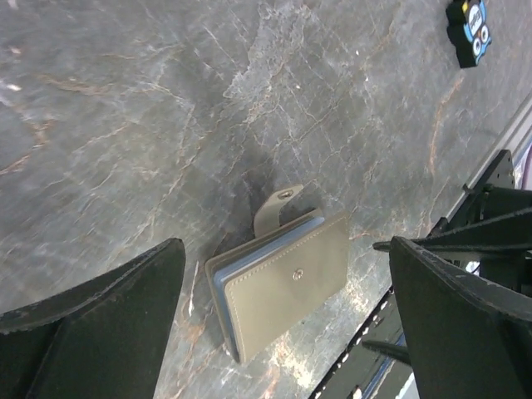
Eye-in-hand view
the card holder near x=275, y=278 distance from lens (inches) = 8.8
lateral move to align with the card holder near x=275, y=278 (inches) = left 0.3
